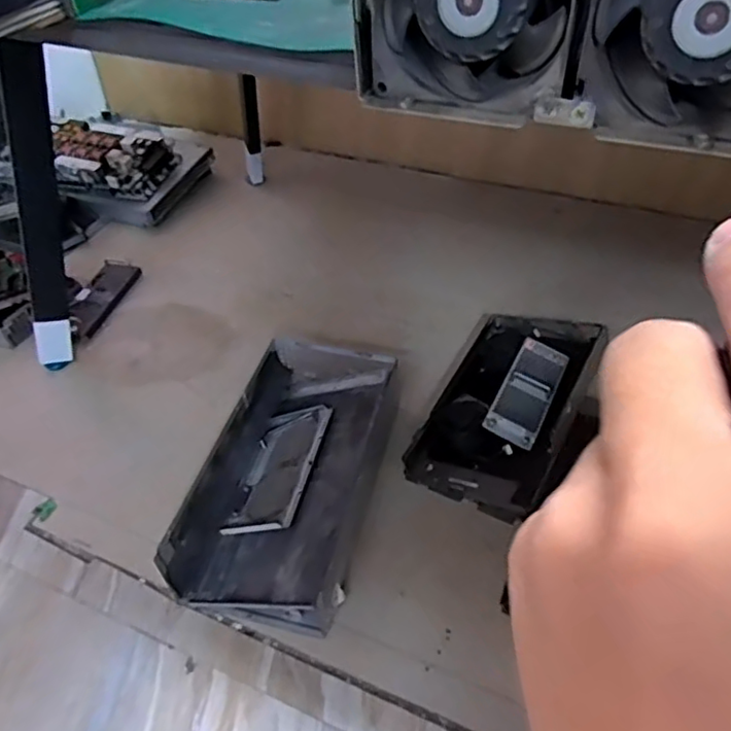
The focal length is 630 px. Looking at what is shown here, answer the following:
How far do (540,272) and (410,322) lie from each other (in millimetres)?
287

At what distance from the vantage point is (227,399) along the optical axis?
111.9 centimetres

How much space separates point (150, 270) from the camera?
1.450 metres

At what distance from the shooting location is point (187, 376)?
1.189 meters

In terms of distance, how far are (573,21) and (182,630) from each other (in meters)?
0.849

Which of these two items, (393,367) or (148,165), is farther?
(148,165)

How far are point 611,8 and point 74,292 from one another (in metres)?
1.349

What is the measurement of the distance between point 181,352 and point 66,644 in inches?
22.16

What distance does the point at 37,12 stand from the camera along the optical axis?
1.202ft

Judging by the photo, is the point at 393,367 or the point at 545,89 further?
the point at 393,367

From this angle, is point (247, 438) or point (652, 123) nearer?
point (652, 123)

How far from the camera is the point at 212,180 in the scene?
1.723 meters

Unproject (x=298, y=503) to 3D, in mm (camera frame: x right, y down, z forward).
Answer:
(-96, 198, 902)

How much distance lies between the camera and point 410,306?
1.312 m

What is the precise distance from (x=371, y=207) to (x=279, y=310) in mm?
301

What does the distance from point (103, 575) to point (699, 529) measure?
3.189 feet

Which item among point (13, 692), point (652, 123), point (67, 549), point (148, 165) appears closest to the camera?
point (652, 123)

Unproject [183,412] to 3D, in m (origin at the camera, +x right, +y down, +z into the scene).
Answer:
(-0.321, 0.083, 1.115)

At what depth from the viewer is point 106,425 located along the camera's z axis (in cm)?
111.4

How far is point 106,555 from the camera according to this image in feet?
3.080

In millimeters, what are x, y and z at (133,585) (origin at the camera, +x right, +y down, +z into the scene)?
(-332, 314, 901)

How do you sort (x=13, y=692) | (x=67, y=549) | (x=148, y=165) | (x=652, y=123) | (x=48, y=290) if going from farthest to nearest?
1. (x=148, y=165)
2. (x=48, y=290)
3. (x=67, y=549)
4. (x=13, y=692)
5. (x=652, y=123)

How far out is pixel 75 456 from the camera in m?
1.067
